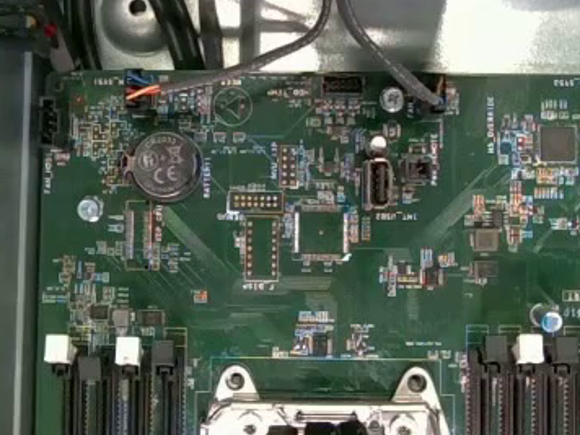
Looking at this photo, what's the depth of the motherboard near (308, 298), in mm? Tell me briefly. Don't guess: give "n/a" if it isn't shown.
203 mm, roughly.
distance camera pixel (567, 96)
Report lengths in mm. Tell me briefly.
200 mm, roughly.
Along the viewing direction, how far away is pixel (380, 225), in mm? Tell me briefly.
202 mm.
